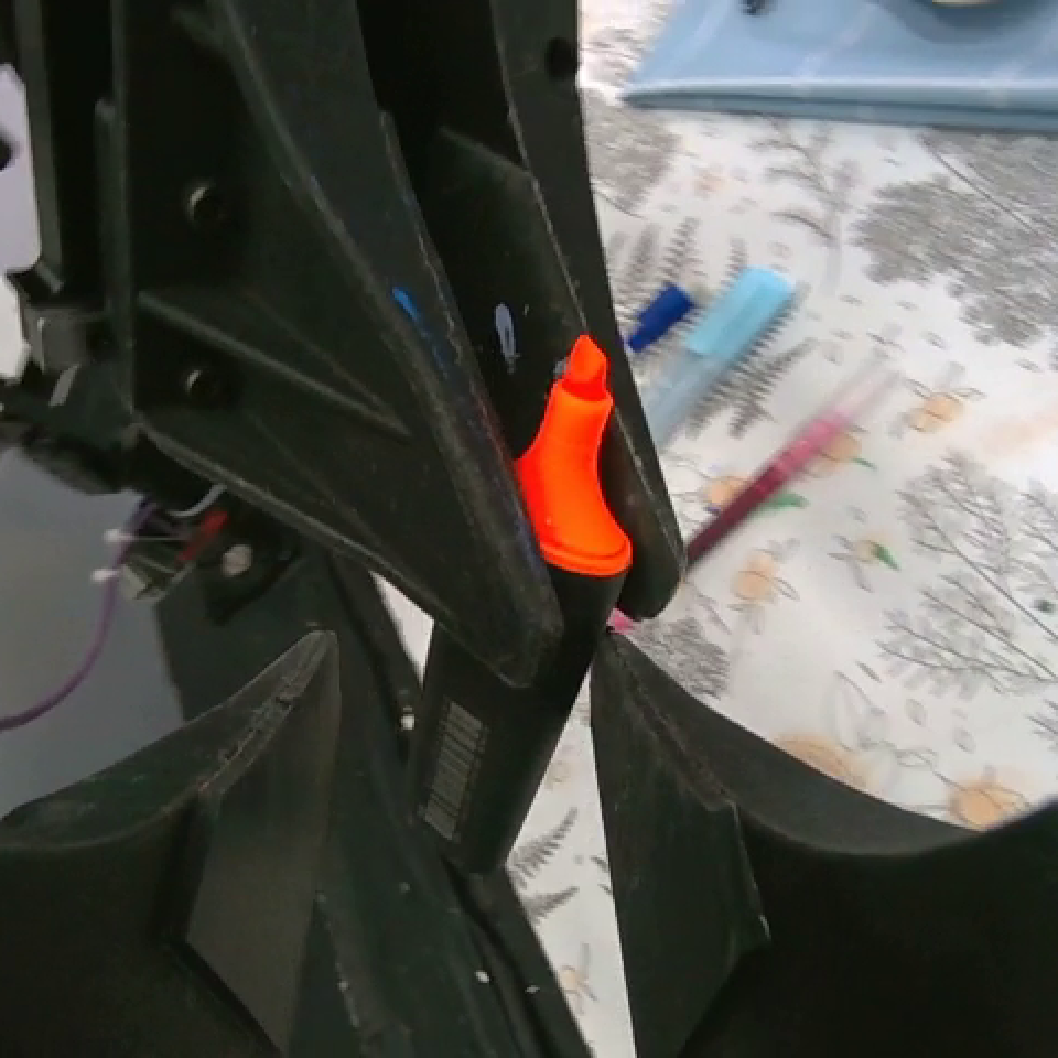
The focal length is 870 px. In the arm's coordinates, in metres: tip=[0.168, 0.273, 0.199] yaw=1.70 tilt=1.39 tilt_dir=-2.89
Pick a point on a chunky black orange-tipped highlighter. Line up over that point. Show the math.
Chunky black orange-tipped highlighter: at (486, 732)
Where the gripper would land: (786, 811)
Gap right in the image: about 0.006 m (measured parallel to the ground, though from here the point appears left of the landing spot)
Gap up in the image: about -0.016 m (measured parallel to the ground, though from here the point appears above the landing spot)
Image right, in the arm's axes = (cos(yaw), sin(yaw)) = (cos(1.70), sin(1.70)) = (-0.129, 0.992)
Image up, in the arm's axes = (-sin(yaw), cos(yaw)) = (-0.992, -0.129)
Move = gap right * image right + gap up * image up = 0.006 * (-0.129, 0.992) + (-0.016) * (-0.992, -0.129) = (0.015, 0.008) m
New position = tip + move = (0.168, 0.273) + (0.015, 0.008) = (0.183, 0.281) m
Distance to move = sqrt(0.015^2 + 0.008^2) = 0.017 m
Lined up to begin with (within 0.02 m)? 0.017 < 0.02, so yes
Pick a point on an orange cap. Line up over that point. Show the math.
Orange cap: at (574, 523)
Where the gripper would land: (786, 811)
Gap right in the image: about 0.035 m (measured parallel to the ground, though from here the point appears left of the landing spot)
Gap up in the image: about 0.003 m
Image right, in the arm's axes = (cos(yaw), sin(yaw)) = (cos(1.70), sin(1.70)) = (-0.129, 0.992)
Image up, in the arm's axes = (-sin(yaw), cos(yaw)) = (-0.992, -0.129)
Move = gap right * image right + gap up * image up = 0.035 * (-0.129, 0.992) + 0.003 * (-0.992, -0.129) = (-0.007, 0.034) m
New position = tip + move = (0.168, 0.273) + (-0.007, 0.034) = (0.161, 0.307) m
Distance to move = sqrt((-0.007)^2 + 0.034^2) = 0.035 m
Lined up to begin with (within 0.02 m)? 0.035 >= 0.02, so no
